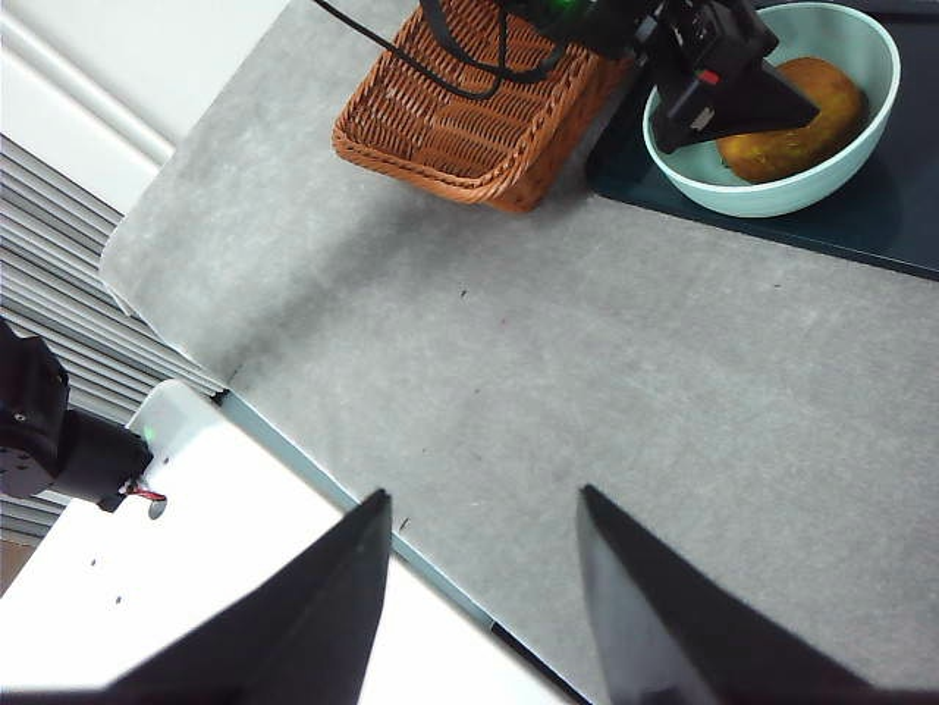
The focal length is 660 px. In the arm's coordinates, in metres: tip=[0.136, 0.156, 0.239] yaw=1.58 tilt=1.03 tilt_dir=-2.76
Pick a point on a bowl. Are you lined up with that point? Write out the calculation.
Bowl: pixel (839, 35)
Where the gripper would land if lowered straight down: (742, 655)
Error right in the image ~ 0.113 m
Error up in the image ~ 0.274 m
Image right, in the arm's axes = (cos(yaw), sin(yaw)) = (cos(1.58), sin(1.58)) = (-0.009, 1.000)
Image up, in the arm's axes = (-sin(yaw), cos(yaw)) = (-1.000, -0.009)
Move = error right * image right + error up * image up = 0.113 * (-0.009, 1.000) + 0.274 * (-1.000, -0.009) = (-0.275, 0.111) m
New position = tip + move = (0.136, 0.156) + (-0.275, 0.111) = (-0.139, 0.267) m
Length of the move = sqrt((-0.275)**2 + 0.111**2) = 0.297 m
Lined up (within 0.02 m)? 0.297 >= 0.02, so no
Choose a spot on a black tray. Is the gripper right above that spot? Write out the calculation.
Black tray: pixel (878, 221)
Where the gripper would land if lowered straight down: (742, 655)
Error right in the image ~ 0.105 m
Error up in the image ~ 0.193 m
Image right, in the arm's axes = (cos(yaw), sin(yaw)) = (cos(1.58), sin(1.58)) = (-0.009, 1.000)
Image up, in the arm's axes = (-sin(yaw), cos(yaw)) = (-1.000, -0.009)
Move = error right * image right + error up * image up = 0.105 * (-0.009, 1.000) + 0.193 * (-1.000, -0.009) = (-0.194, 0.103) m
New position = tip + move = (0.136, 0.156) + (-0.194, 0.103) = (-0.058, 0.259) m
Length of the move = sqrt((-0.194)**2 + 0.103**2) = 0.220 m
Lined up (within 0.02 m)? 0.220 >= 0.02, so no
